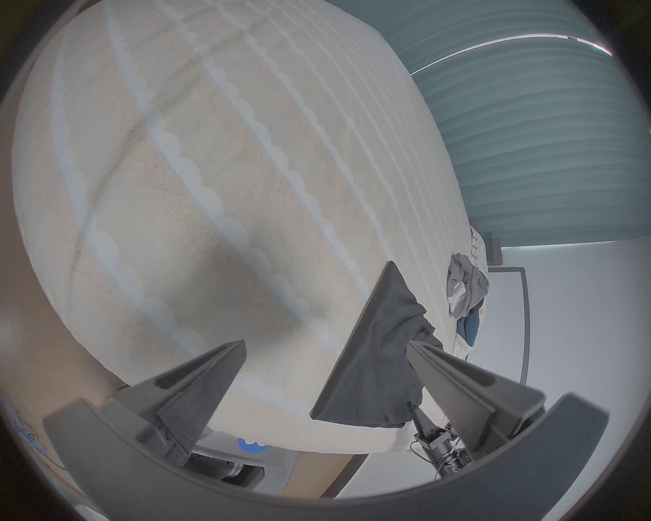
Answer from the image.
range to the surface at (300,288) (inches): 6.1
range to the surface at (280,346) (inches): 5.5
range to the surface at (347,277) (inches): 7.7
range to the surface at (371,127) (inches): 9.9
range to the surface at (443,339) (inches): 19.3
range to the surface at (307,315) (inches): 6.2
